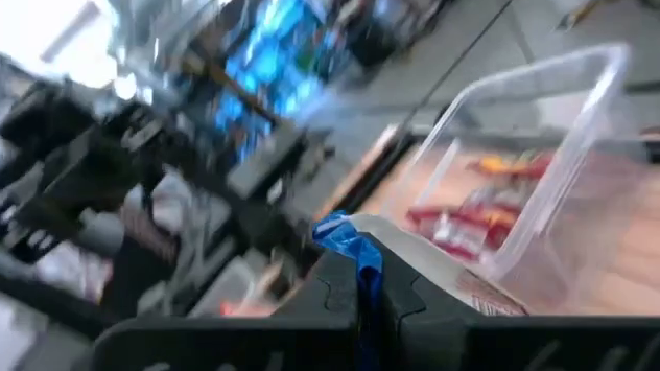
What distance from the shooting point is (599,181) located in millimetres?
360

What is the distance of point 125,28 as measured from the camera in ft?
11.84

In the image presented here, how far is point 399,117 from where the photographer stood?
3.33 meters

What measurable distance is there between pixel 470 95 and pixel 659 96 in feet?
5.27

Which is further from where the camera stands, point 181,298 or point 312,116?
point 312,116

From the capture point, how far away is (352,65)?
4939 mm

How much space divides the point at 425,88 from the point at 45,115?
3420 mm

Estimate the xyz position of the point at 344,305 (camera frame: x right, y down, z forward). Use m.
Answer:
(0.003, 0.022, 0.062)

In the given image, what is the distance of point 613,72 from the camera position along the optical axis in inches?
11.64

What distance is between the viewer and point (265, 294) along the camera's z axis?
2.381 ft

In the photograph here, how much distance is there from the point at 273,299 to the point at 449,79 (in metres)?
2.92

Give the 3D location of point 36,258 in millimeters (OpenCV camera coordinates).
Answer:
(-267, 66, 301)

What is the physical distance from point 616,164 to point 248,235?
1.960 feet

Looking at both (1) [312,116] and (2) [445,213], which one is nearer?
(2) [445,213]

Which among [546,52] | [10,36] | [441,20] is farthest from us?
[441,20]

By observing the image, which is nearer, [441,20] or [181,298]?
[181,298]

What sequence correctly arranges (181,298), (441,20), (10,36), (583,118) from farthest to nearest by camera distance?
(441,20), (10,36), (181,298), (583,118)

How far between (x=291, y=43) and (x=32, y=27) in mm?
2807

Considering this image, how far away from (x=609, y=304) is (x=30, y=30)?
181.28 inches

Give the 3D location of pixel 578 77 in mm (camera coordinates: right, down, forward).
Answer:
(244, -106, 333)

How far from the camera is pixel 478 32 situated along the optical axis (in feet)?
10.96

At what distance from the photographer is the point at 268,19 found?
4499 mm

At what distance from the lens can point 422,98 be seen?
127.15 inches
